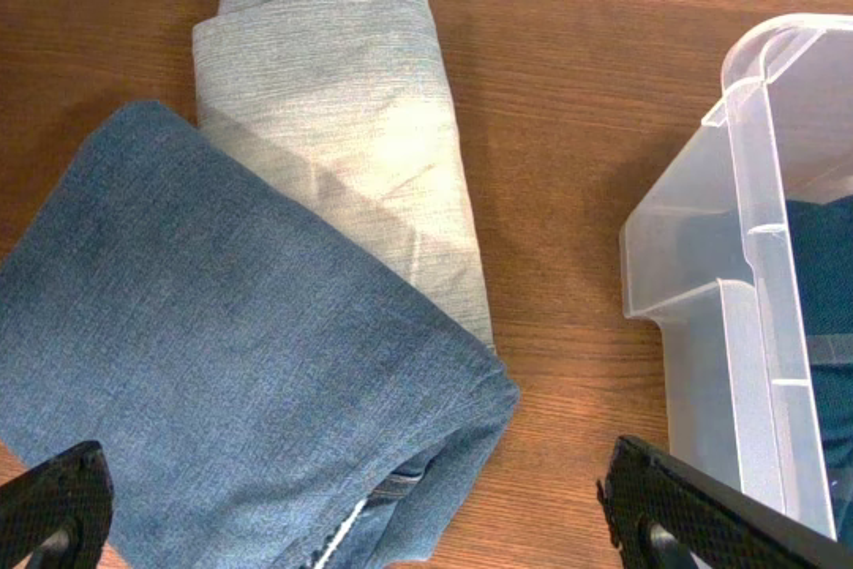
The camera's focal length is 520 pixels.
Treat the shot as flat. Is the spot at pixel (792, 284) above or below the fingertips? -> above
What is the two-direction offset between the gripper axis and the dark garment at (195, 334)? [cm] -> 7.3 left, 4.6 down
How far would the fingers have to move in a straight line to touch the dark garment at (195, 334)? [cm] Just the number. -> 15.0
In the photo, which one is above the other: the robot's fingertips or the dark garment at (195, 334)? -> the dark garment at (195, 334)
